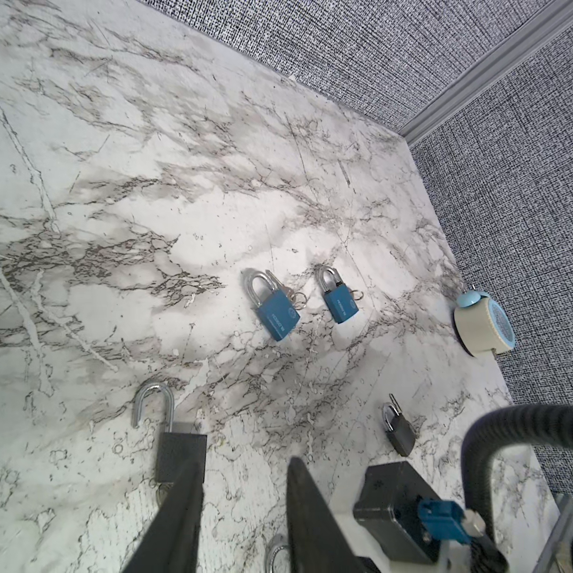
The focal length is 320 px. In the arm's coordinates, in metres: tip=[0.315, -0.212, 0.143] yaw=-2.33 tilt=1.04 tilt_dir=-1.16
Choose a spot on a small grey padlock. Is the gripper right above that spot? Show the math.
Small grey padlock: at (401, 434)
Going straight down, the gripper lands at: (114, 471)
Error right in the image ≈ 0.287 m
Error up in the image ≈ 0.029 m
Image right, in the arm's axes = (cos(yaw), sin(yaw)) = (cos(-2.33), sin(-2.33)) = (-0.688, -0.725)
Image up, in the arm's axes = (-sin(yaw), cos(yaw)) = (0.725, -0.688)
Move = error right × image right + error up × image up = 0.287 × (-0.688, -0.725) + 0.029 × (0.725, -0.688) = (-0.176, -0.228) m
New position = tip + move = (0.315, -0.212) + (-0.176, -0.228) = (0.139, -0.440) m
Length of the move = √((-0.176)² + (-0.228)²) = 0.288 m
Lined up (within 0.02 m)? 0.288 ≥ 0.02, so no
